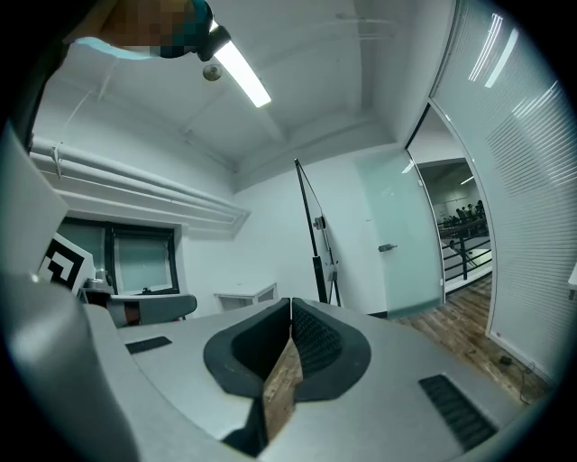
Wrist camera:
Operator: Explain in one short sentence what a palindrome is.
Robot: A palindrome is a word or phrase that reads the same forwards and backwards, such as "level".
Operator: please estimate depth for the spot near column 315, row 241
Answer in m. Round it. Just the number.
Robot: 0.7
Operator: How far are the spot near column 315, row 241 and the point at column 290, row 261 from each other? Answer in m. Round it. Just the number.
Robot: 1.5
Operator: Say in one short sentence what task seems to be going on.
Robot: No clear task is visible; the gripper is just in a mostly empty white room with nothing evident in its grasp.
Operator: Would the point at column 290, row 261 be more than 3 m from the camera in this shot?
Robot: Nope.
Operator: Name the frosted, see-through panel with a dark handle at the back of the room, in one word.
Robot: Door
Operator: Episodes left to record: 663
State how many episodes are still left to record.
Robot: 663 episodes
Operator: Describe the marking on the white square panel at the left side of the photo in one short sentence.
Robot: It has a blocky black-and-white pattern, like a fiducial marker.
